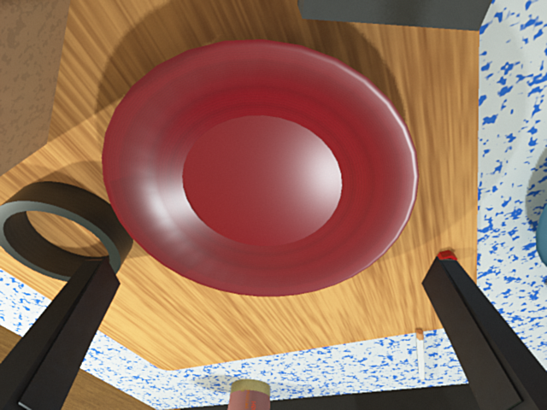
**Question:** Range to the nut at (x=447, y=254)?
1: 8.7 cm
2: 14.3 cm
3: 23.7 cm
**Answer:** 3

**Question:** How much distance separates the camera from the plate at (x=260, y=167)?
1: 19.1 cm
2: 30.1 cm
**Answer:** 1

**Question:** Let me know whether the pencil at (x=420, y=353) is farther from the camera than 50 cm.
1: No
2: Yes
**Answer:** 1

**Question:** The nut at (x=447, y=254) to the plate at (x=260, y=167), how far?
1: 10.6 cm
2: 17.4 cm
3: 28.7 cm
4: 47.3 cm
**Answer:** 2

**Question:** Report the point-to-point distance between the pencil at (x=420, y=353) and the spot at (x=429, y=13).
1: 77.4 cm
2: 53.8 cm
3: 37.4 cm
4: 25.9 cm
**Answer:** 3

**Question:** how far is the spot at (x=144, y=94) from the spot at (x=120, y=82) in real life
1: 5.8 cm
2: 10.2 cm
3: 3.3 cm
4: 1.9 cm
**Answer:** 3

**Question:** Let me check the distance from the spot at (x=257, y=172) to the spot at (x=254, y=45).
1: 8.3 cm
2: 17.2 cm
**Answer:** 1

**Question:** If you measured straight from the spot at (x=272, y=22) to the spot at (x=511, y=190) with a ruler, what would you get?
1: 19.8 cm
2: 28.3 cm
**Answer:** 1

